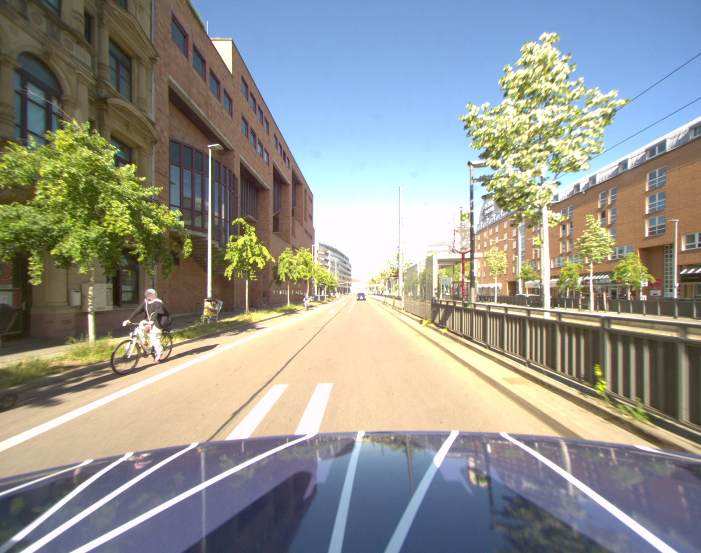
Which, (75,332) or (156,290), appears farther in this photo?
(156,290)

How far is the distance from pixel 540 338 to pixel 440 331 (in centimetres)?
552

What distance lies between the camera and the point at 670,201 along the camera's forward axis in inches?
1179

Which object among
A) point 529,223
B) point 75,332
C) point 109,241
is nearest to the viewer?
point 529,223

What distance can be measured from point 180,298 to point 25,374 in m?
12.5

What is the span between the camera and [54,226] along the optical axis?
6.34 meters

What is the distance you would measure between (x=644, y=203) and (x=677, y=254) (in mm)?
7647

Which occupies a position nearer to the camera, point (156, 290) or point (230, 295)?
point (156, 290)

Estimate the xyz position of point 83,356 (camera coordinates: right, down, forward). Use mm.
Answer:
(-6595, 1990, 7042)

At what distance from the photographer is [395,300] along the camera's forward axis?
21.9m

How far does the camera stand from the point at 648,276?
26.6 meters

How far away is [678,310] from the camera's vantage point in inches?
465

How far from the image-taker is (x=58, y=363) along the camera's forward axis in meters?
6.88

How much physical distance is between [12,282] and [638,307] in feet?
84.1

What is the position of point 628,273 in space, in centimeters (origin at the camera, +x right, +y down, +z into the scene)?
(2855, -31, 2727)

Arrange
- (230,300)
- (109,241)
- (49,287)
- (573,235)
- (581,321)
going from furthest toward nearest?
(573,235) → (230,300) → (581,321) → (49,287) → (109,241)

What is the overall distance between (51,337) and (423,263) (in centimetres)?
1336

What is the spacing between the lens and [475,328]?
249 inches

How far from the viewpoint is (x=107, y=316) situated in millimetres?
11199

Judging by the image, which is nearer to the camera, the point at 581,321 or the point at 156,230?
the point at 156,230

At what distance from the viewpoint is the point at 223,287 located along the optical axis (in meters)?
22.4

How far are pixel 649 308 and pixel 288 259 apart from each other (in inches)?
971

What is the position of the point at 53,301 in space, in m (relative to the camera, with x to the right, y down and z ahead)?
(-9.43, 0.83, 9.23)
